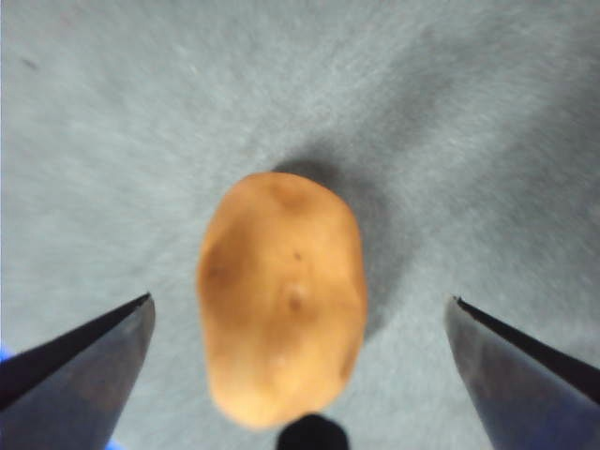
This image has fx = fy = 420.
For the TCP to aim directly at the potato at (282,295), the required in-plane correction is 0.8 cm to the left and 0.2 cm up.
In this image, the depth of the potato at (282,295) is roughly 13.5 cm.
